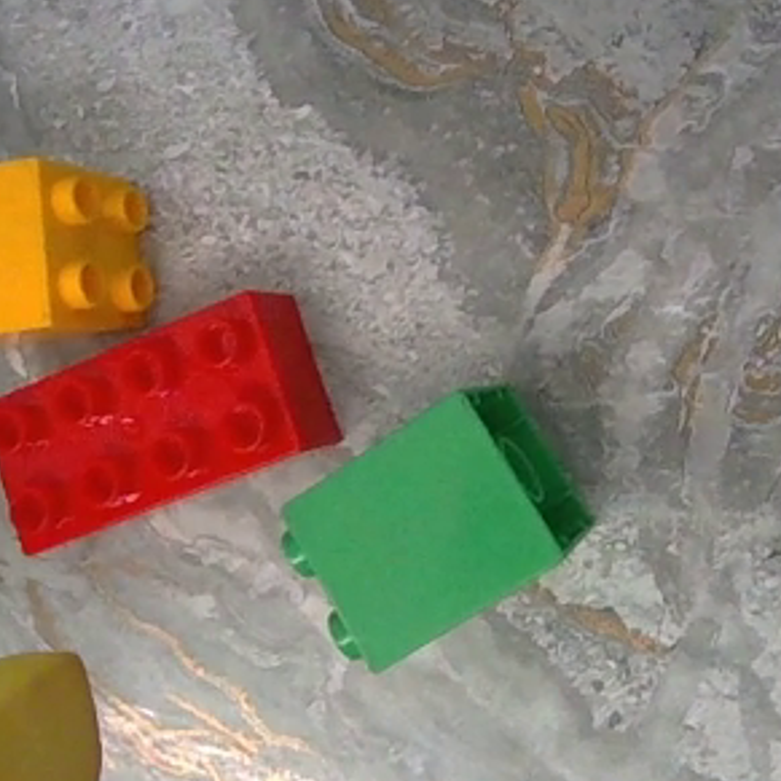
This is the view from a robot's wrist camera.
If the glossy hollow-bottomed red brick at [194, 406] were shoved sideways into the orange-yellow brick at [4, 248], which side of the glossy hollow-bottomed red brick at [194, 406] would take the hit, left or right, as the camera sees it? left
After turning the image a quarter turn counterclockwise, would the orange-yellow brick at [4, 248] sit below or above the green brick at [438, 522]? below
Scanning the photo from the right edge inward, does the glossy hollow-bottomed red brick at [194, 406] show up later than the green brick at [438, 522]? yes
